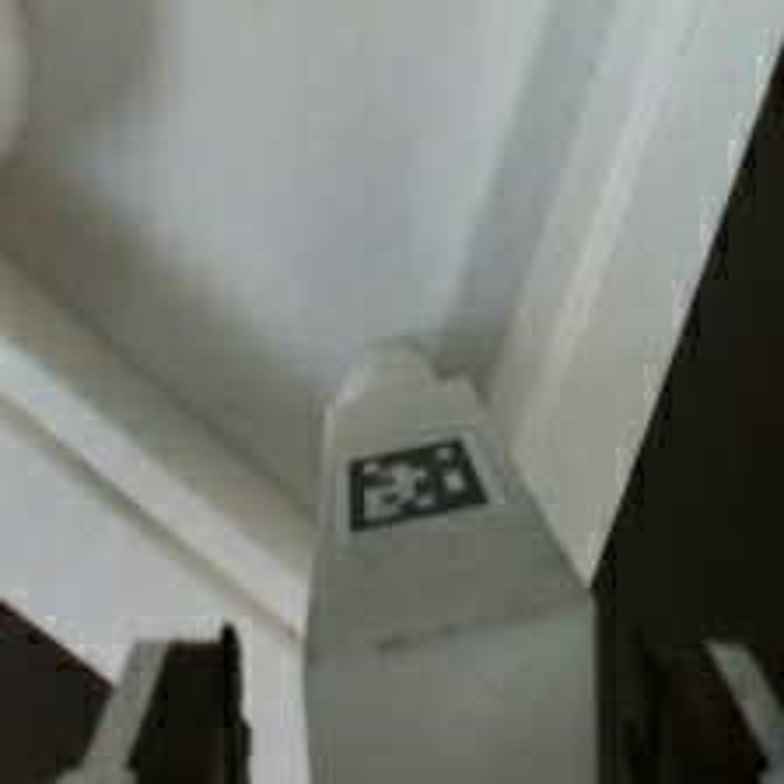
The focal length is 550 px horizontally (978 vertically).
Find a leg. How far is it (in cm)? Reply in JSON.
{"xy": [428, 491], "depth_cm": 8.7}
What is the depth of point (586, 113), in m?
0.14
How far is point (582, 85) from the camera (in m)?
0.15
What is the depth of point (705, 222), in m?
0.13
